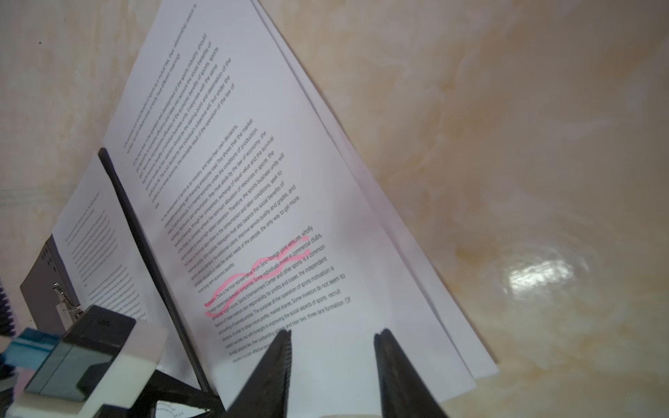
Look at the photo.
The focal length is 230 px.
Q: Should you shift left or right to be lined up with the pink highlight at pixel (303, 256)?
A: left
